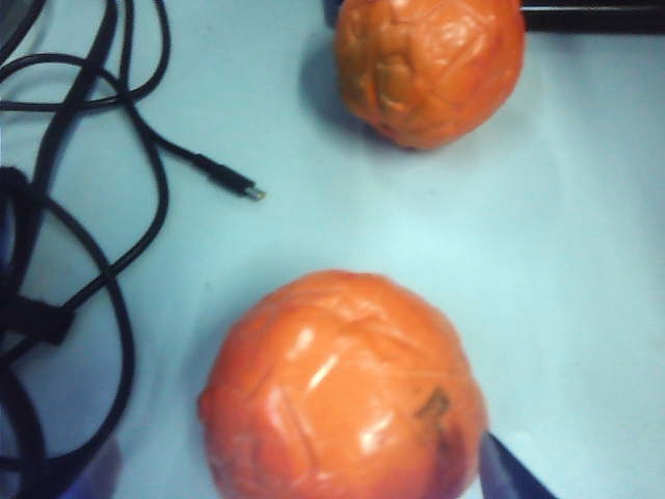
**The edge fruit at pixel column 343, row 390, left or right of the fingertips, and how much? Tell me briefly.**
Maybe 1.0 cm right.

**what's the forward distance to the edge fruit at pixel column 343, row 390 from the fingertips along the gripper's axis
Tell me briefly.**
I'd say 1.1 cm.

